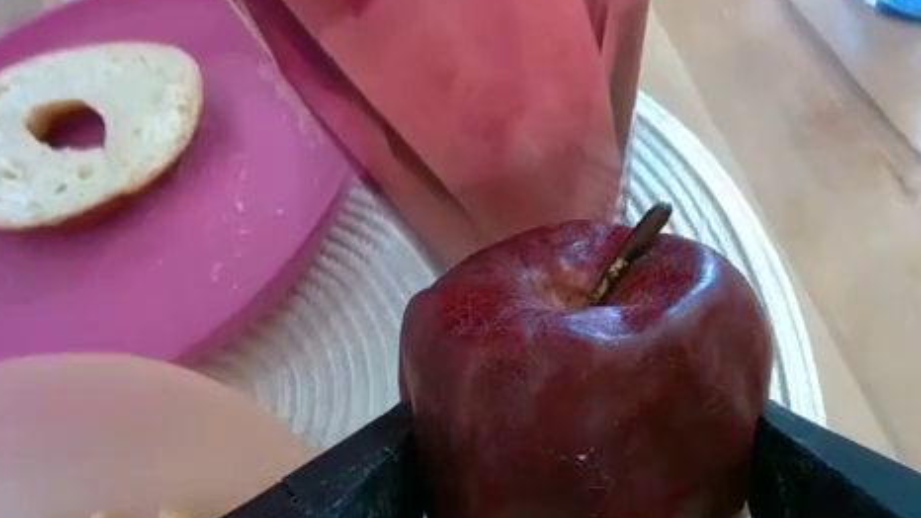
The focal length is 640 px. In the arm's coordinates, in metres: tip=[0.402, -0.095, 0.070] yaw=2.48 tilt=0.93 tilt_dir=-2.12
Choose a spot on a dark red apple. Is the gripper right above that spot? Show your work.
Dark red apple: at (584, 437)
Going straight down, the gripper lands at: (601, 436)
Gap right in the image ≈ -0.001 m
Gap up in the image ≈ -0.011 m
Image right, in the arm's axes = (cos(yaw), sin(yaw)) = (cos(2.48), sin(2.48)) = (-0.789, 0.614)
Image up, in the arm's axes = (-sin(yaw), cos(yaw)) = (-0.614, -0.789)
Move = gap right * image right + gap up * image up = -0.001 * (-0.789, 0.614) + (-0.011) * (-0.614, -0.789) = (0.008, 0.008) m
Goal = tip + move = (0.402, -0.095) + (0.008, 0.008) = (0.410, -0.087) m
Distance to move = sqrt(0.008^2 + 0.008^2) = 0.011 m
Lined up (within 0.02 m)? 0.011 < 0.02, so yes
